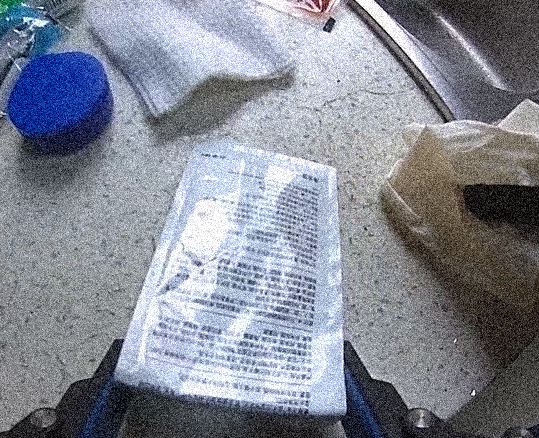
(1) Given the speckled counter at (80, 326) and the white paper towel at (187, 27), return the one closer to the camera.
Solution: From the camera's viewpoint, the closer of the speckled counter at (80, 326) and the white paper towel at (187, 27) is the speckled counter.
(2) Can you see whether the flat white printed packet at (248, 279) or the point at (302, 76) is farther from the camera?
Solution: Between the point at (302, 76) and the flat white printed packet at (248, 279), the one that lies farther from the camera is the point at (302, 76).
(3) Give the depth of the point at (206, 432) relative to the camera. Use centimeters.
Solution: From the viewpoint of this photo, the point at (206, 432) is 10.5 centimeters away.
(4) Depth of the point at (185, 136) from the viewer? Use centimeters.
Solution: The point at (185, 136) sits 14.0 centimeters from the camera.
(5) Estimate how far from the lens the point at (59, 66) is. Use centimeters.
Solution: In camera coordinates, the point at (59, 66) has a depth of 12.2 centimeters.
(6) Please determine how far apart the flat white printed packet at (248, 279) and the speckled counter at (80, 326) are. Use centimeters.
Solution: The distance from the flat white printed packet at (248, 279) to the speckled counter at (80, 326) is 6.2 centimeters.
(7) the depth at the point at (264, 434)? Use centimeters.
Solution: Along the camera's viewing axis, the point at (264, 434) is 10.7 centimeters out.
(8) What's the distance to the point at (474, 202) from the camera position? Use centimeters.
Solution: The point at (474, 202) appears at a camera distance of 11.7 centimeters.
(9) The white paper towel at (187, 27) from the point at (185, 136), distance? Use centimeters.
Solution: The white paper towel at (187, 27) and the point at (185, 136) are 5.5 centimeters apart.
